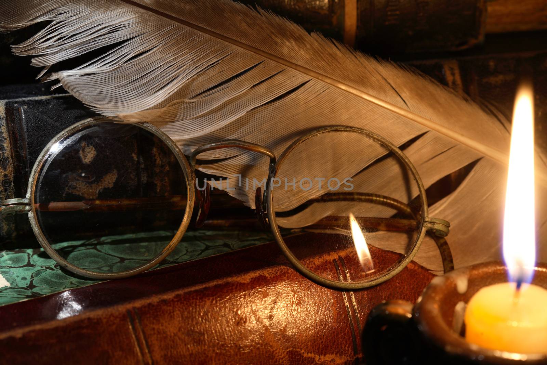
- how far away is the round wire rim seen at 136,269 from the camera in this shot
[A] 264 mm
[B] 152 mm
- B
- the spot at 382,23 vs the spot at 323,295, which is further away
[A] the spot at 323,295
[B] the spot at 382,23
- B
- what is distance of the spot at 288,63 to the camera
[A] 251 mm
[B] 75 mm
[C] 168 mm
[D] 112 mm
- C
- What's the distance between the round wire rim seen at 136,269 and the eyeglass lens seen at 110,197?
[A] 48 mm
[B] 14 mm
[C] 26 mm
[D] 88 mm
- C
- What's the distance to the eyeglass lens seen at 110,197 from the camera position?
[A] 43 mm
[B] 168 mm
[C] 332 mm
[D] 85 mm
- B
- Distance of the spot at 60,18 from the lens?
[A] 305 mm
[B] 83 mm
[C] 159 mm
- C
